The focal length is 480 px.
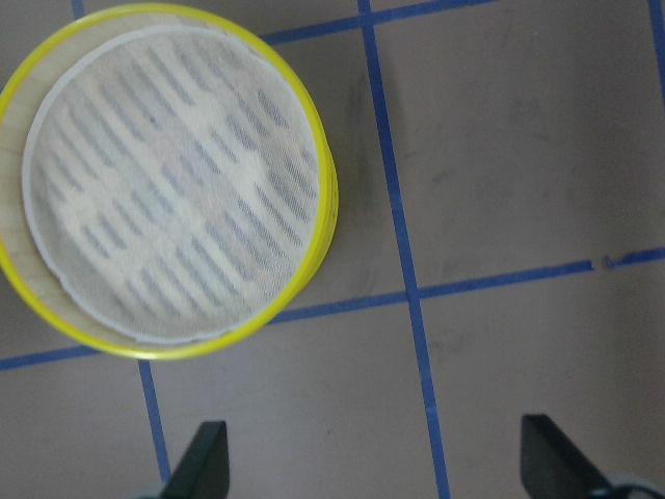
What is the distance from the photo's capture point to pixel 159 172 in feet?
1.074

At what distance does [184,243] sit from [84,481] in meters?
0.273

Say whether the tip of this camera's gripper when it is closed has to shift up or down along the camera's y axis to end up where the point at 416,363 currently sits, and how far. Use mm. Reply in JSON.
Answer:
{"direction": "down", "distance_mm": 42}

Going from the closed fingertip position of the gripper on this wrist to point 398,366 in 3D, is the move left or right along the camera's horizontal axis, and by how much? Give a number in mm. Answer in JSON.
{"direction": "right", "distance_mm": 41}

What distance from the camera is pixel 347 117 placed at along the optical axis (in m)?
0.409

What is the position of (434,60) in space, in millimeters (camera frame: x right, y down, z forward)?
(81, -156, 404)

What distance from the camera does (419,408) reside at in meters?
0.420

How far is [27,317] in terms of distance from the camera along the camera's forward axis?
429mm

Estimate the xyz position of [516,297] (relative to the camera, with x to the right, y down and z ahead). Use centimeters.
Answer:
(15.3, 4.4, 41.2)

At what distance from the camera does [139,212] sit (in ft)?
1.079

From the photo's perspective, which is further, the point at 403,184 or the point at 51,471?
the point at 51,471

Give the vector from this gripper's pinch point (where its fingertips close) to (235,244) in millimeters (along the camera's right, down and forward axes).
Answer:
(-81, -61, 168)

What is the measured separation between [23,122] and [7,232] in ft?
0.236

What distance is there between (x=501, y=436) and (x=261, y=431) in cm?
21.1

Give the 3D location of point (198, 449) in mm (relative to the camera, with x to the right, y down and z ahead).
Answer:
(-37, 53, 126)

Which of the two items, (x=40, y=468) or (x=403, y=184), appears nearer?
(x=403, y=184)

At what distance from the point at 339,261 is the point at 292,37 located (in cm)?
19.4

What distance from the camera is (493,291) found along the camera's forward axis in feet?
1.353

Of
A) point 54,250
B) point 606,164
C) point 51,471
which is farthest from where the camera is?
point 51,471

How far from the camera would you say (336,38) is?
0.406 m

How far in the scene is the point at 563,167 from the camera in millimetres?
405

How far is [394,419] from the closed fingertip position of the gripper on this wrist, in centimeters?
28.0

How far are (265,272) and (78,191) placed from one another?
14.0cm

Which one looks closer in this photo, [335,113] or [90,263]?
[90,263]

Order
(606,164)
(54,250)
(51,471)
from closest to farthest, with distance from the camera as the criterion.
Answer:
(54,250) → (606,164) → (51,471)

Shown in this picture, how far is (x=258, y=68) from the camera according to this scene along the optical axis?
1.017 ft

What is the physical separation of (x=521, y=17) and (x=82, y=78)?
342 mm
